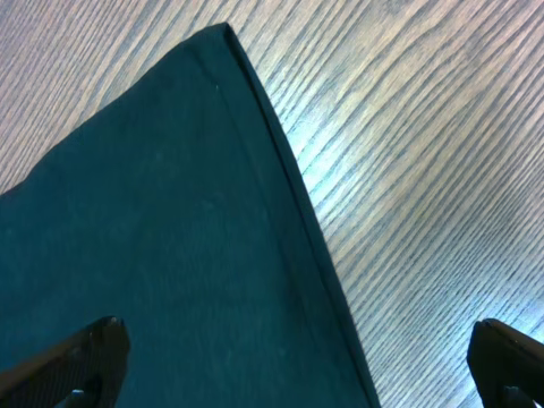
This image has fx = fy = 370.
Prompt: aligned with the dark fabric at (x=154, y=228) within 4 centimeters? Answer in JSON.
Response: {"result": false}

